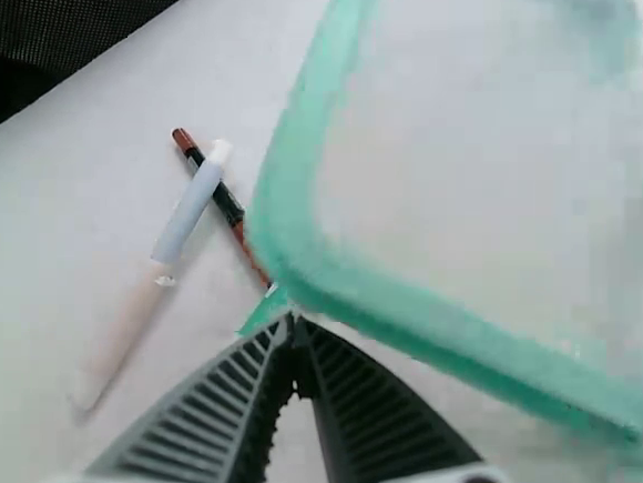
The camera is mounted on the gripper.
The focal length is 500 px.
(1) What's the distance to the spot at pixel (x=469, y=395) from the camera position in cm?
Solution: 17.3
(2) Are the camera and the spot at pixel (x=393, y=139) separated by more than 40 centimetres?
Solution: No
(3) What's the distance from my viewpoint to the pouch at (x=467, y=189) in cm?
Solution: 21.4
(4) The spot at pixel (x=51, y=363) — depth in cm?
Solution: 23.1
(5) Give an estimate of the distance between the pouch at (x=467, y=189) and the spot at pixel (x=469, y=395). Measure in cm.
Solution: 8.5
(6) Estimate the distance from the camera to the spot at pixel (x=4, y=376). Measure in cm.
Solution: 23.6
